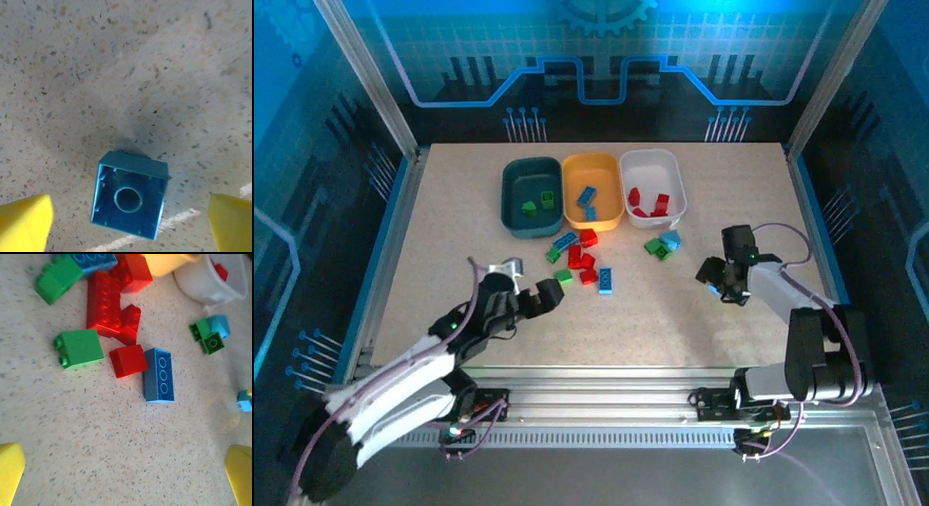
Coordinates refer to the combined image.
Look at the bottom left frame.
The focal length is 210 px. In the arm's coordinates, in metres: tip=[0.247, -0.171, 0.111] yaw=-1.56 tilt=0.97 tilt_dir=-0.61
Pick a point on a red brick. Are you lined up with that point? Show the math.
Red brick: at (128, 360)
Going straight down, the gripper lands at: (45, 445)
Offset right in the image: about 0.077 m
Offset up in the image: about 0.088 m
Image right, in the arm's axes = (cos(yaw), sin(yaw)) = (cos(-1.56), sin(-1.56)) = (0.011, -1.000)
Image up, in the arm's axes = (-sin(yaw), cos(yaw)) = (1.000, 0.011)
Move = offset right * image right + offset up * image up = 0.077 * (0.011, -1.000) + 0.088 * (1.000, 0.011) = (0.089, -0.076) m
Target = tip + move = (0.247, -0.171) + (0.089, -0.076) = (0.336, -0.247) m
Length of the move = sqrt(0.089^2 + (-0.076)^2) = 0.117 m
Lined up (within 0.02 m)? 0.117 >= 0.02, so no
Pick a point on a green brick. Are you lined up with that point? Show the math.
Green brick: at (78, 347)
Going straight down, the gripper lands at: (45, 445)
Offset right in the image: about 0.016 m
Offset up in the image: about 0.087 m
Image right, in the arm's axes = (cos(yaw), sin(yaw)) = (cos(-1.56), sin(-1.56)) = (0.011, -1.000)
Image up, in the arm's axes = (-sin(yaw), cos(yaw)) = (1.000, 0.011)
Move = offset right * image right + offset up * image up = 0.016 * (0.011, -1.000) + 0.087 * (1.000, 0.011) = (0.087, -0.015) m
Target = tip + move = (0.247, -0.171) + (0.087, -0.015) = (0.334, -0.186) m
Length of the move = sqrt(0.087^2 + (-0.015)^2) = 0.088 m
Lined up (within 0.02 m)? 0.088 >= 0.02, so no
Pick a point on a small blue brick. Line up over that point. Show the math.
Small blue brick: at (245, 401)
Going straight down, the gripper lands at: (45, 445)
Offset right in the image: about 0.387 m
Offset up in the image: about 0.076 m
Image right, in the arm's axes = (cos(yaw), sin(yaw)) = (cos(-1.56), sin(-1.56)) = (0.011, -1.000)
Image up, in the arm's axes = (-sin(yaw), cos(yaw)) = (1.000, 0.011)
Move = offset right * image right + offset up * image up = 0.387 * (0.011, -1.000) + 0.076 * (1.000, 0.011) = (0.080, -0.386) m
Target = tip + move = (0.247, -0.171) + (0.080, -0.386) = (0.327, -0.557) m
Length of the move = sqrt(0.080^2 + (-0.386)^2) = 0.394 m
Lined up to begin with (within 0.02 m)? 0.394 >= 0.02, so no
